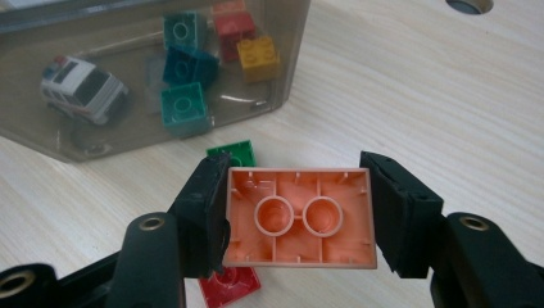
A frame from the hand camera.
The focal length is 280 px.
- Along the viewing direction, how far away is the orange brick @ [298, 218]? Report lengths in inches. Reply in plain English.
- The range from the camera to the orange brick @ [298, 218] is 3.4 inches.
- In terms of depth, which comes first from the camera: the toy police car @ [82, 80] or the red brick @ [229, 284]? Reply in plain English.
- Of the red brick @ [229, 284] and the toy police car @ [82, 80], the one nearer the lens is the toy police car.
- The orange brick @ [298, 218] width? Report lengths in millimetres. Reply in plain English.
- The real-world width of the orange brick @ [298, 218] is close to 29 millimetres.
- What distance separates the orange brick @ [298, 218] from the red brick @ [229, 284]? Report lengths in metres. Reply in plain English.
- The orange brick @ [298, 218] and the red brick @ [229, 284] are 0.101 metres apart.
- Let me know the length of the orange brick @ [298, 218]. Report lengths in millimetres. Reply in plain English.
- The span of the orange brick @ [298, 218] along its longest direction is 45 millimetres.
